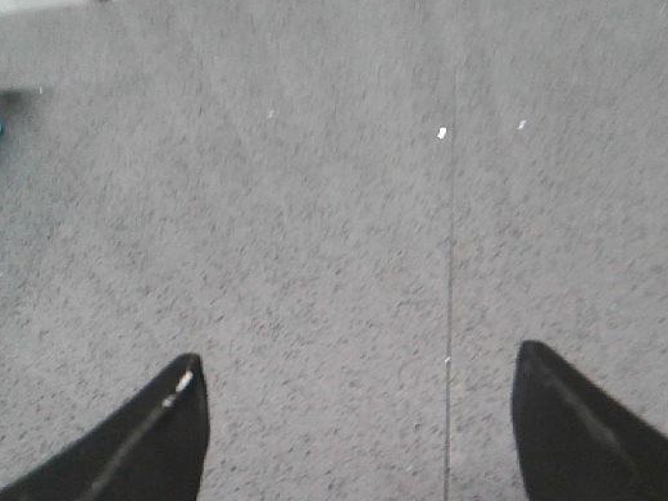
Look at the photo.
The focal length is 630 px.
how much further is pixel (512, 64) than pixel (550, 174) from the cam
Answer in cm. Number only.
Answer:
7.0
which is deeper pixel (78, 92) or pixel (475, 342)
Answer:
pixel (78, 92)
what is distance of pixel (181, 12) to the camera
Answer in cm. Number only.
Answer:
65.7
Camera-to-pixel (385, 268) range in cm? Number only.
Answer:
42.3
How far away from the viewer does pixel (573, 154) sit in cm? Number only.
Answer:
44.0
